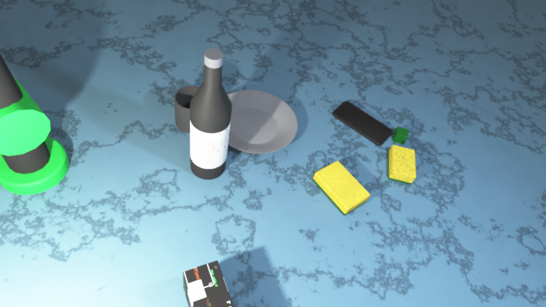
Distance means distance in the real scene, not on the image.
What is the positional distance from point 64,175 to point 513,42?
147.7cm

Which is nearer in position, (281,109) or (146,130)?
(146,130)

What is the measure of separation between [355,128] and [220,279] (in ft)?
1.766

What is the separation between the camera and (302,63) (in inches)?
45.28

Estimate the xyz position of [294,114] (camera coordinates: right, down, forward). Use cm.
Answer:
(5.3, -9.5, 97.9)

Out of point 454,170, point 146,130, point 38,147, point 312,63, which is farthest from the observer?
point 312,63

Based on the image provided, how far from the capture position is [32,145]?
2.274ft

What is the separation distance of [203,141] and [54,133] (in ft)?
1.172

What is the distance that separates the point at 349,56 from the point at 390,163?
417mm

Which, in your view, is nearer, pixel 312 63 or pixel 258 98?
pixel 258 98

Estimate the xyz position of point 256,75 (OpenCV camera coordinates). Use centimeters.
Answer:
(-4.6, -21.3, 108.5)

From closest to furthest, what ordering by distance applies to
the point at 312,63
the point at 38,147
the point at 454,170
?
the point at 38,147 → the point at 454,170 → the point at 312,63

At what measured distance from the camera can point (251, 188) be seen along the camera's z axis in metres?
0.853

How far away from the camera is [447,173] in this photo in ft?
3.181

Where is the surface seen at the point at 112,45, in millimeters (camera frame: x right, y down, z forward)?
(-429, -288, 1067)

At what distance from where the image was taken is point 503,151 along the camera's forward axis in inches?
41.34

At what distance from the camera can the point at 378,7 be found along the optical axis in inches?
55.74

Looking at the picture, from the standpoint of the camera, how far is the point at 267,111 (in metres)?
0.998

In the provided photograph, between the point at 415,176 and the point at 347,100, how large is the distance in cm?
28.8

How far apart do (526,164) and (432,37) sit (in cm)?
53.7

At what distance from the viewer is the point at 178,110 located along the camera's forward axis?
876mm

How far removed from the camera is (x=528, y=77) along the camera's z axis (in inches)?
50.70
